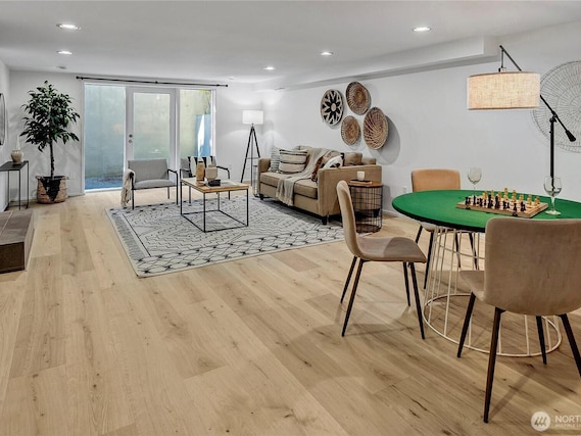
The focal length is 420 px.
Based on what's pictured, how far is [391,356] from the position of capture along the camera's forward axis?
2270 millimetres

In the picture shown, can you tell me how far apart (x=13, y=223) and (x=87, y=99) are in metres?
4.04

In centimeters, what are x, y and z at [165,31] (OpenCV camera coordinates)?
(-119, -178, 404)

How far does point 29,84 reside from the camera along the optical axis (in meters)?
6.86

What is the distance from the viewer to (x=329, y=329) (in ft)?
8.48

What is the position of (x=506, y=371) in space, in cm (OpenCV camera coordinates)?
(111, 78, 213)

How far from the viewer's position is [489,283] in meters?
1.83

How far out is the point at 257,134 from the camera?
924cm

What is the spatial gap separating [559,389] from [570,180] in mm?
2567

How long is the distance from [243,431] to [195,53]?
4683 millimetres

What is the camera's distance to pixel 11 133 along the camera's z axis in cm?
674

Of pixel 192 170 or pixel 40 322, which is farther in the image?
pixel 192 170

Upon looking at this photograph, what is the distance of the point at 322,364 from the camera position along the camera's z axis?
7.19ft

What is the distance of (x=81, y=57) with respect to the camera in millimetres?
5591

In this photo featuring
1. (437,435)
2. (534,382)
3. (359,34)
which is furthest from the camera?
(359,34)

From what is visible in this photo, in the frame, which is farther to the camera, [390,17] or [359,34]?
[359,34]

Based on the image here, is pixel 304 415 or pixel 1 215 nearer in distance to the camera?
pixel 304 415

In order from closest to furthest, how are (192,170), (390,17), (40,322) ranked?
(40,322), (390,17), (192,170)

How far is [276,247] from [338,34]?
2.19 m

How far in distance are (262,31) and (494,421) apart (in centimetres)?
362

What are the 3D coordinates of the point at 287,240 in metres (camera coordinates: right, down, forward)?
(-0.03, 0.24, 4.58)

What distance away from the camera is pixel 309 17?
3492 mm

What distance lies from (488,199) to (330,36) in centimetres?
248
